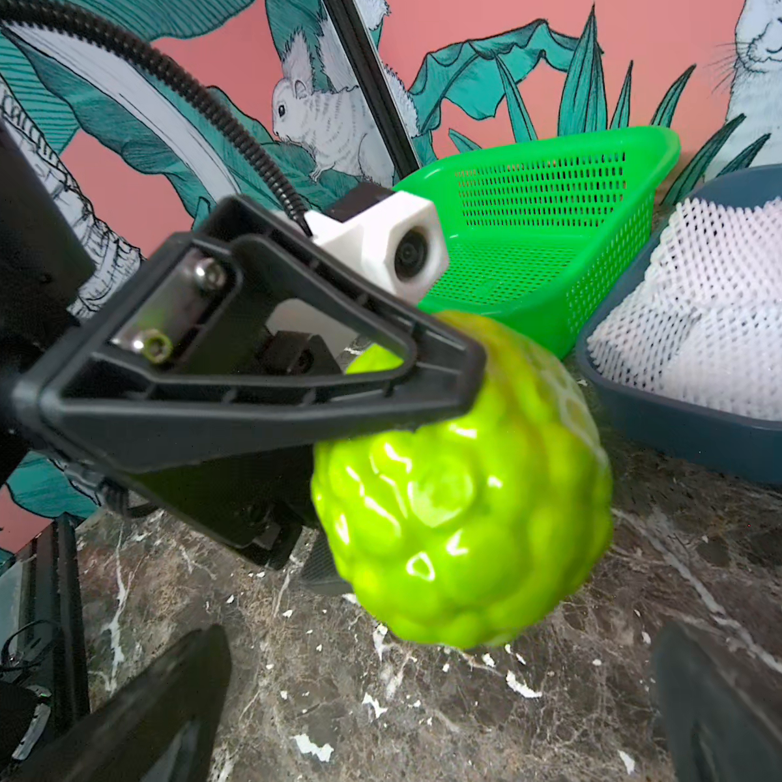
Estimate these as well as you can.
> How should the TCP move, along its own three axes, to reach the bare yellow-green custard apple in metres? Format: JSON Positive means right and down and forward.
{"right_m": 0.005, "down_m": -0.036, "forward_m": 0.003}
